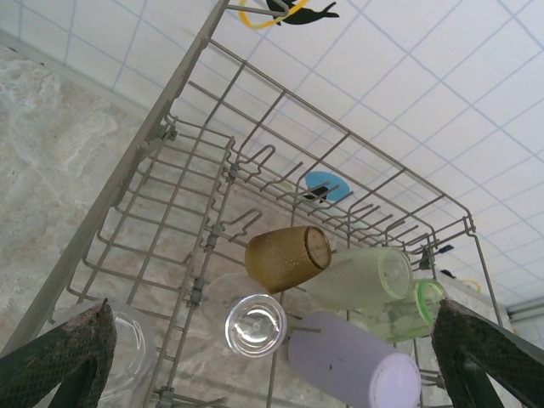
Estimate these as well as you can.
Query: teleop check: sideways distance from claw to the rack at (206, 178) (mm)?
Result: Should be 98 mm left.
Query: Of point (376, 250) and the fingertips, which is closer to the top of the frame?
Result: Point (376, 250) is closer to the top edge than the fingertips.
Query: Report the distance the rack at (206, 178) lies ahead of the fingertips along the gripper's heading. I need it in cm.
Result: Around 38.7 cm to go.
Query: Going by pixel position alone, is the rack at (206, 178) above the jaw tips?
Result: Yes.
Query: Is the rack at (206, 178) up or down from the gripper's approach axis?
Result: It's down.
